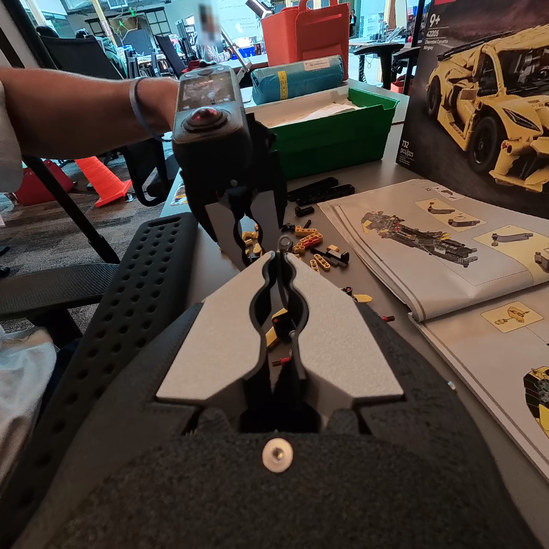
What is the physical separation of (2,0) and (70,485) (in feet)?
2.368

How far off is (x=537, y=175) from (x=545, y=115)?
6.1 centimetres

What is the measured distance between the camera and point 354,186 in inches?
18.17

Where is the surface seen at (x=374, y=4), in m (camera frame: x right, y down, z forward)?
(1.659, -4.471, 4.273)

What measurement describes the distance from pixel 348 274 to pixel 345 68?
133.7 centimetres

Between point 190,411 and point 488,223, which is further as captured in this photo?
point 488,223

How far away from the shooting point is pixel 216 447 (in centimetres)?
5.0

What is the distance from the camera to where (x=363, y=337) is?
7.9 cm

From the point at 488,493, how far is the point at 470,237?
1.082ft

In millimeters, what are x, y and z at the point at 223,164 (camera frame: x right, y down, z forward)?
(-29, -64, 150)

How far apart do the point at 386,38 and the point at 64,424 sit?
13.912ft

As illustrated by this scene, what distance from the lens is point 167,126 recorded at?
289 mm

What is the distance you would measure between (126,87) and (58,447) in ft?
1.070

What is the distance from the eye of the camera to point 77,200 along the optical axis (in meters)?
2.533

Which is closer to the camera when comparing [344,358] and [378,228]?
[344,358]

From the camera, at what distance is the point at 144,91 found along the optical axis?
0.866 feet

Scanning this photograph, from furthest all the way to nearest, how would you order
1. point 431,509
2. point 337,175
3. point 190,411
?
point 337,175 > point 190,411 > point 431,509

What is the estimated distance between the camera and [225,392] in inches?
2.56

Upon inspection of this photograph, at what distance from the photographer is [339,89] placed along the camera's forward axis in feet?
1.966

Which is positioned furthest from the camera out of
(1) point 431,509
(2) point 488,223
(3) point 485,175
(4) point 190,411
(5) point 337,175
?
(5) point 337,175

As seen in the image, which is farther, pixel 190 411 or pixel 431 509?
pixel 190 411

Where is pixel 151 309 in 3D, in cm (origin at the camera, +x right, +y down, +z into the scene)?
(-13.4, 3.9, 28.0)

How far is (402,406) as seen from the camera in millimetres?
60
